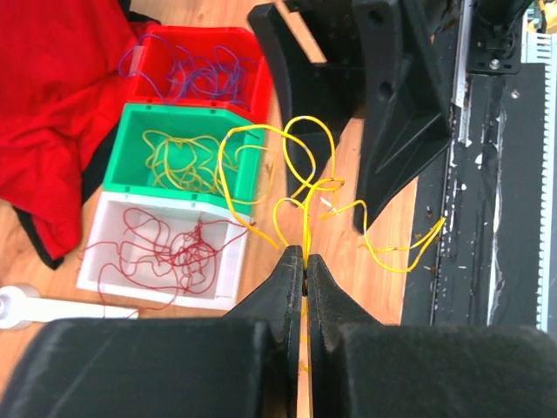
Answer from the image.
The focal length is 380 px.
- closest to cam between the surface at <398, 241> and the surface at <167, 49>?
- The surface at <398, 241>, it seems.
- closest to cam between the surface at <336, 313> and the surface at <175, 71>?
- The surface at <336, 313>, it seems.
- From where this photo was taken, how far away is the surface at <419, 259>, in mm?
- That's 468 mm.
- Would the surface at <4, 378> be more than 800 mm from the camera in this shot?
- No.
